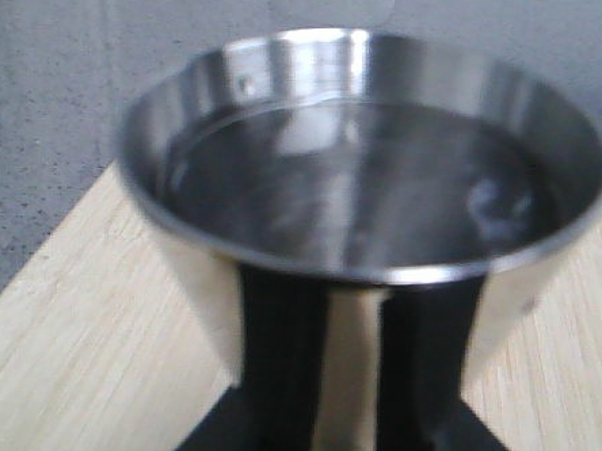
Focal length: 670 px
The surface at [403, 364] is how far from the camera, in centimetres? 6.2 cm.
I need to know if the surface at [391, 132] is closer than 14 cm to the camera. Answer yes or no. Yes.
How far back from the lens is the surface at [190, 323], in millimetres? 223 mm.
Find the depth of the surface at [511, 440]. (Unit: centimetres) 19.5 cm.
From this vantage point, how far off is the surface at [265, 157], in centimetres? 10.1 cm.
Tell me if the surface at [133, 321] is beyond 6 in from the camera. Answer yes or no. Yes.
